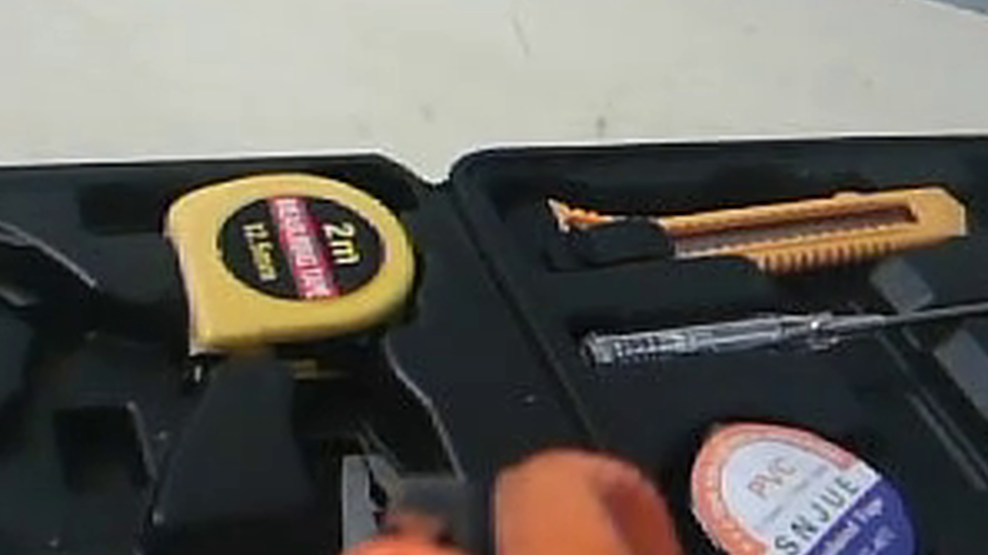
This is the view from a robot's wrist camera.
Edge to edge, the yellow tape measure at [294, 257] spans 2 inches.
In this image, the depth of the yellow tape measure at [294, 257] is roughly 15 inches.
